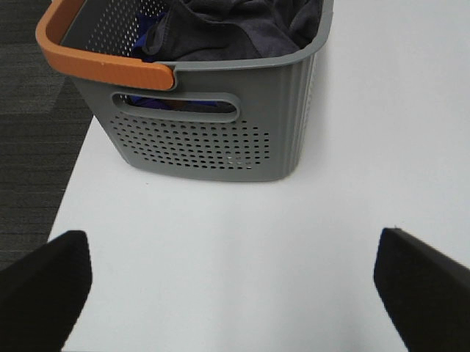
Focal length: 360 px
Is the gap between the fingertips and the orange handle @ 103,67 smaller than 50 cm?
yes

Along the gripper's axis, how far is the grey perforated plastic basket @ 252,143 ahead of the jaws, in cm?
about 25.1 cm

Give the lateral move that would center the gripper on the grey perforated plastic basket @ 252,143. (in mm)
23 mm right

